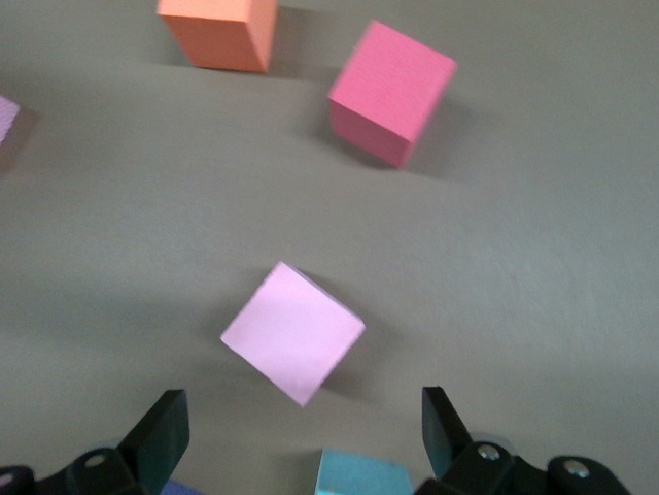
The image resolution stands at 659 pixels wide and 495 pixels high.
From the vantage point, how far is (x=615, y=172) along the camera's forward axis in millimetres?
293

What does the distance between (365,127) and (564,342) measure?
0.678 ft

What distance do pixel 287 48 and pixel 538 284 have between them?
263 mm

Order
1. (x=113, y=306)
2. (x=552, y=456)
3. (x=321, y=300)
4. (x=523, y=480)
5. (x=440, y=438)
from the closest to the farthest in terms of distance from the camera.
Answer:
(x=523, y=480)
(x=440, y=438)
(x=321, y=300)
(x=552, y=456)
(x=113, y=306)

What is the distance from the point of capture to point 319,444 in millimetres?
279

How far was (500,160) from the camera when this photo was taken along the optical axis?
0.299 m

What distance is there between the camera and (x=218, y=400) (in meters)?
0.288

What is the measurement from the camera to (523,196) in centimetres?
29.5

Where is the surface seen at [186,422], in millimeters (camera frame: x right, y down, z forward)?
(-55, 65, 149)

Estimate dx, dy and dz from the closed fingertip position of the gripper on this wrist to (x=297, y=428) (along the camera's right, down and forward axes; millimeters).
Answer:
(-14, 67, 118)

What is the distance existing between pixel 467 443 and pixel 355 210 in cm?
20.7

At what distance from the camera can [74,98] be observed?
1.059 feet

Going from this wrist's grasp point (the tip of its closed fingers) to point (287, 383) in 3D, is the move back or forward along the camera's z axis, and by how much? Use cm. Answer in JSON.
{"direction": "forward", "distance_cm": 6.6}

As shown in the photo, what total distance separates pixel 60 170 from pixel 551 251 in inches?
15.13

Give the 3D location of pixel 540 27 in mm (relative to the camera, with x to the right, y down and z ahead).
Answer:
(163, -174, 309)

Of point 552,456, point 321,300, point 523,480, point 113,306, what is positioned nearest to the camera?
point 523,480

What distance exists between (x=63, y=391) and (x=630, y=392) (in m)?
0.411

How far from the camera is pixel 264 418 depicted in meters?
0.284

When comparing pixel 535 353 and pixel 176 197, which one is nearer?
pixel 535 353

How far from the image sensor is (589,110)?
0.983 feet

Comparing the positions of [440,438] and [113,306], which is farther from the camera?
[113,306]

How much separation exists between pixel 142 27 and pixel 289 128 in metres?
0.154

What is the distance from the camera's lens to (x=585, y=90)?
0.302 meters

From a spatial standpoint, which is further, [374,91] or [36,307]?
[36,307]

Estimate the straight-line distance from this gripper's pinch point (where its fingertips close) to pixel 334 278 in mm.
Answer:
137

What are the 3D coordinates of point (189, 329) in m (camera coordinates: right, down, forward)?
(-0.106, 0.060, 0.296)

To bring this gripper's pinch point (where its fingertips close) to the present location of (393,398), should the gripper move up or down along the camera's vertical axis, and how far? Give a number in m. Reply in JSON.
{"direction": "down", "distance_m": 0.046}
